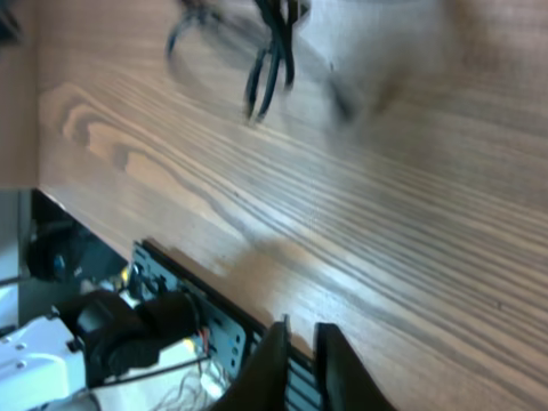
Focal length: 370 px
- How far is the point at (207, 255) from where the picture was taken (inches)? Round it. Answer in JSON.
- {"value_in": 19}
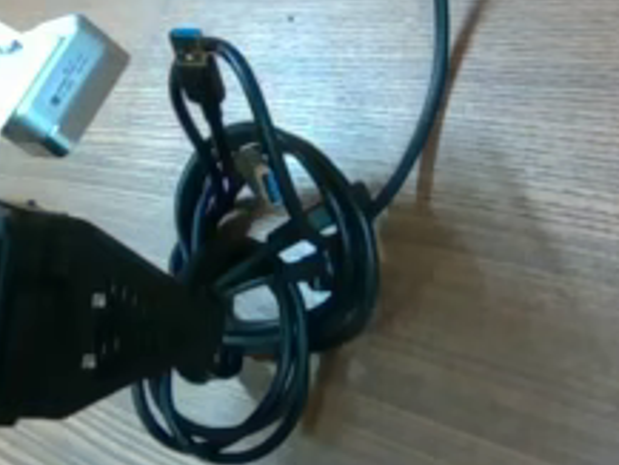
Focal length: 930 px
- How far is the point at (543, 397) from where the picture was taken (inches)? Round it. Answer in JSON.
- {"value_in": 13}
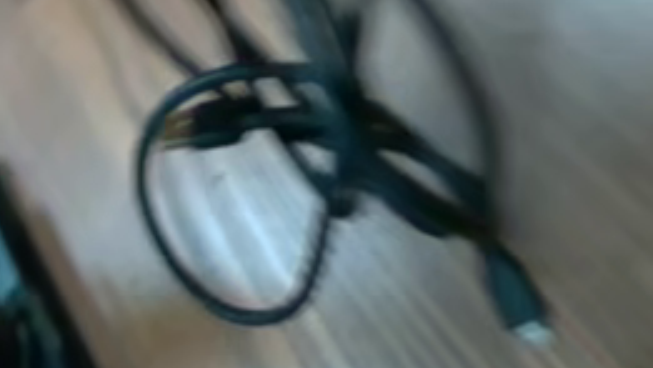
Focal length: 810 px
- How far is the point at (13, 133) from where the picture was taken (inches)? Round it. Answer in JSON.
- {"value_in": 22}
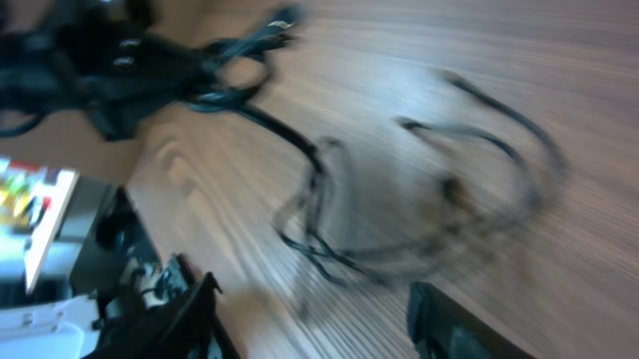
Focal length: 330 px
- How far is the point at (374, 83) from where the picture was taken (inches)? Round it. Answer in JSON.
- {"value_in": 16}
